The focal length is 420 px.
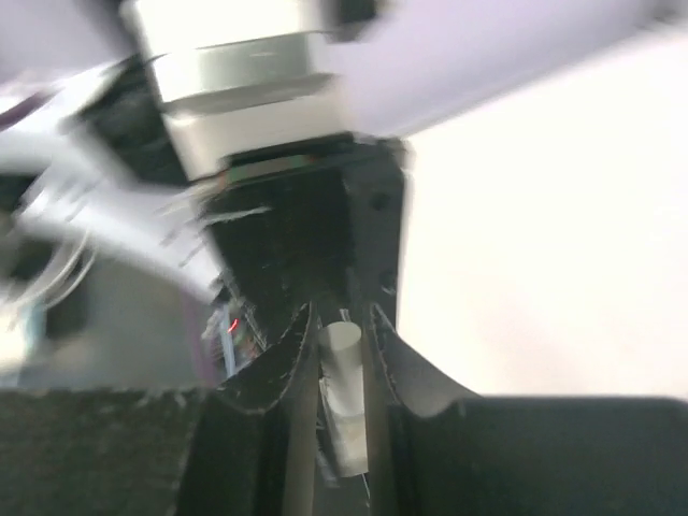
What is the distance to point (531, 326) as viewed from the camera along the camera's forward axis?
1.562ft

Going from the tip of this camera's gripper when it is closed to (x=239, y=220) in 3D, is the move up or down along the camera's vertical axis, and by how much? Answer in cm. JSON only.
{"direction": "up", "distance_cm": 3.1}

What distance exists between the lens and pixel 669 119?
0.577m

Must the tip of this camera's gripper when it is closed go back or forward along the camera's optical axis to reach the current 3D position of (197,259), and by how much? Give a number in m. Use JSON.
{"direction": "forward", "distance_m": 0.290}

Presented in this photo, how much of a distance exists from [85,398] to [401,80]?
754 mm

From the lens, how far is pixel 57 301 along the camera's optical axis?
660 millimetres

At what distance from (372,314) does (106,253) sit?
72.7cm

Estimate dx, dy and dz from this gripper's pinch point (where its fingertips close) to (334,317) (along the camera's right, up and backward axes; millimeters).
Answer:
(-3, -3, -14)

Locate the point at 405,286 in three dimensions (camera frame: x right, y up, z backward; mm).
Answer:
(79, -30, -546)

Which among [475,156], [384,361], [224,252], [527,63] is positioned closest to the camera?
[384,361]

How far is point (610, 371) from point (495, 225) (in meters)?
0.220

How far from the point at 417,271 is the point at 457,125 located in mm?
279

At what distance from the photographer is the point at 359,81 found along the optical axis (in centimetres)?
68.2

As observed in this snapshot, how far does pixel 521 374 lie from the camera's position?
17.80 inches

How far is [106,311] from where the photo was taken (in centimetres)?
65.1

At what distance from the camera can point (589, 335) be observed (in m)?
0.454

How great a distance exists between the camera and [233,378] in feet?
0.270

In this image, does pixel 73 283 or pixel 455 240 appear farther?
pixel 73 283

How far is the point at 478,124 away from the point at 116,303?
25.18 inches

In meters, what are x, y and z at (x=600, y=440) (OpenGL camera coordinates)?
(0.020, -0.014, -0.032)

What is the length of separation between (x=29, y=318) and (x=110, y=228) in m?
0.351

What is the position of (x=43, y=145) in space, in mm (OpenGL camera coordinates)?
(-188, 73, -259)

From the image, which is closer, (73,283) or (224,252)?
(224,252)

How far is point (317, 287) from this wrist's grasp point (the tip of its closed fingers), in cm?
1.4

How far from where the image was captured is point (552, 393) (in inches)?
17.13

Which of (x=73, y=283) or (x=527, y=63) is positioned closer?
(x=73, y=283)

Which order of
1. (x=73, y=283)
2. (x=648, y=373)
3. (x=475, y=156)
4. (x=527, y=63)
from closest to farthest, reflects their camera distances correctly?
1. (x=648, y=373)
2. (x=475, y=156)
3. (x=73, y=283)
4. (x=527, y=63)
